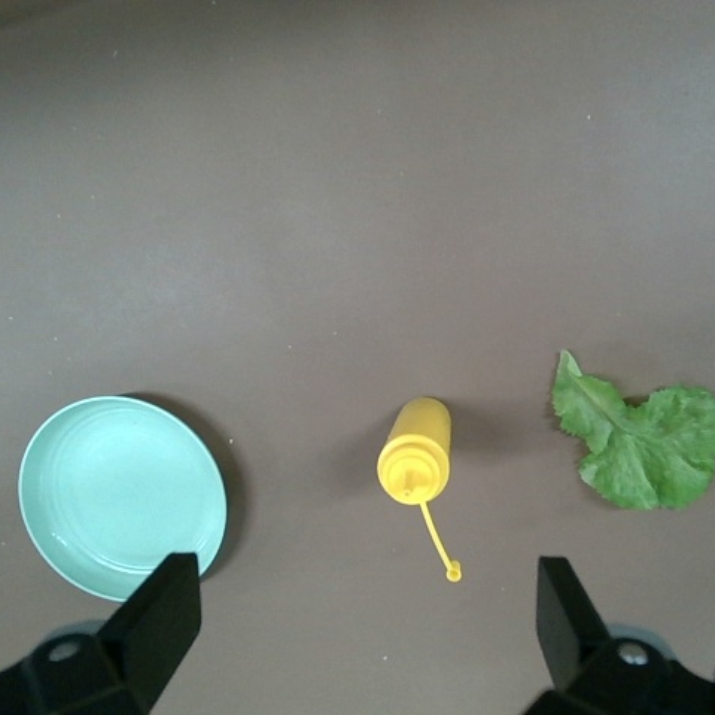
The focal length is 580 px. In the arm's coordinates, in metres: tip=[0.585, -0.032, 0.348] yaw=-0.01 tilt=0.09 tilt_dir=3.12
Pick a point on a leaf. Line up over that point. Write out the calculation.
Leaf: at (654, 450)
Where the gripper would land: (433, 381)
Offset right in the image ≈ 0.191 m
Offset up in the image ≈ -0.060 m
Image right, in the arm's axes = (cos(yaw), sin(yaw)) = (cos(-0.01), sin(-0.01)) = (1.000, -0.010)
Image up, in the arm's axes = (-sin(yaw), cos(yaw)) = (0.010, 1.000)
Move = offset right × image right + offset up × image up = 0.191 × (1.000, -0.010) + (-0.060) × (0.010, 1.000) = (0.190, -0.062) m
Target = tip + move = (0.585, -0.032) + (0.190, -0.062) = (0.775, -0.094) m
Length of the move = √(0.190² + (-0.062)²) = 0.200 m
Lined up to begin with (within 0.02 m)? 0.200 ≥ 0.02, so no
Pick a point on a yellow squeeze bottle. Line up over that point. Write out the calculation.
Yellow squeeze bottle: at (413, 461)
Where the gripper would land: (433, 381)
Offset right in the image ≈ -0.006 m
Offset up in the image ≈ -0.028 m
Image right, in the arm's axes = (cos(yaw), sin(yaw)) = (cos(-0.01), sin(-0.01)) = (1.000, -0.010)
Image up, in the arm's axes = (-sin(yaw), cos(yaw)) = (0.010, 1.000)
Move = offset right × image right + offset up × image up = -0.006 × (1.000, -0.010) + (-0.028) × (0.010, 1.000) = (-0.006, -0.028) m
Target = tip + move = (0.585, -0.032) + (-0.006, -0.028) = (0.579, -0.060) m
Length of the move = √((-0.006)² + (-0.028)²) = 0.029 m
Lined up to begin with (within 0.02 m)? 0.029 ≥ 0.02, so no
